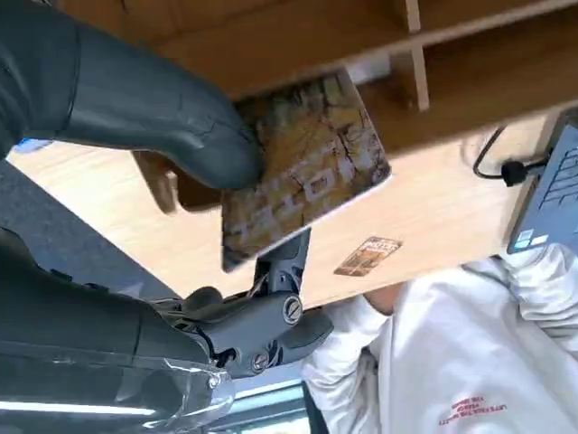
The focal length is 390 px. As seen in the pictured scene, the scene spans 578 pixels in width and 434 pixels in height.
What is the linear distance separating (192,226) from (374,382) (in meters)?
0.691

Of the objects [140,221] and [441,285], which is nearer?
[140,221]

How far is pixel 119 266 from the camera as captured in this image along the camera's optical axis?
165.7 centimetres

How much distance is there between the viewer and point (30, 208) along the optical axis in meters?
1.268

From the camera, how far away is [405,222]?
0.460 m

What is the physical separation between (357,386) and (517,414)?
30.9 cm

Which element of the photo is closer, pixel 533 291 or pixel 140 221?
pixel 140 221

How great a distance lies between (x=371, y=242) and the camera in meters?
0.479

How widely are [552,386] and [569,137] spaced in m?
0.671

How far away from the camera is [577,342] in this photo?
84.1cm

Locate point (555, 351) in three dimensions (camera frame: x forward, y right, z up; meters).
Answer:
(0.841, 0.552, -0.279)

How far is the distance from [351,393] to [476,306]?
1.097 ft

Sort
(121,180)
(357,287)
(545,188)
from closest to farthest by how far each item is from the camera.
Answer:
1. (121,180)
2. (545,188)
3. (357,287)

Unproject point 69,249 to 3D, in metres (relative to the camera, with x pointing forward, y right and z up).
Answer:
(1.492, -0.872, -0.128)

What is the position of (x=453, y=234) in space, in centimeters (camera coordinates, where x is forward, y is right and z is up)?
(50.7, 20.7, -2.2)

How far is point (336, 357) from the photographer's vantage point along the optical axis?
2.758 feet

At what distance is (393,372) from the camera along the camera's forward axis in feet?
2.812

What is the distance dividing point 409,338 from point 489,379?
0.554 feet

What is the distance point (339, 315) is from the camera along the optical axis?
82.6 cm

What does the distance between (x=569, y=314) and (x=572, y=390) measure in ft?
0.487

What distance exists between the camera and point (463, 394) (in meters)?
0.813

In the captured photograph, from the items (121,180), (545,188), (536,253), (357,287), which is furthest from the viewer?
(536,253)
